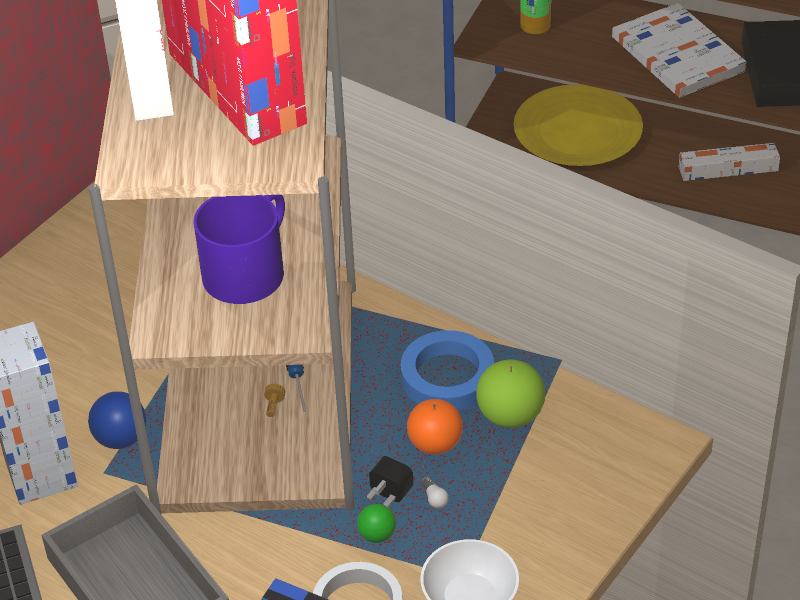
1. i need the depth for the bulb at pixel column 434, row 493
I'd estimate 2.12 m.
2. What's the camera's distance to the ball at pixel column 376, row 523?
Depth: 2.07 m.
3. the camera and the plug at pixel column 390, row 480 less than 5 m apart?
yes
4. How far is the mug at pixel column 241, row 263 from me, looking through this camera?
About 1.98 m.
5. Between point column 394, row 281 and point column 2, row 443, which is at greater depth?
Point column 394, row 281 is more distant.
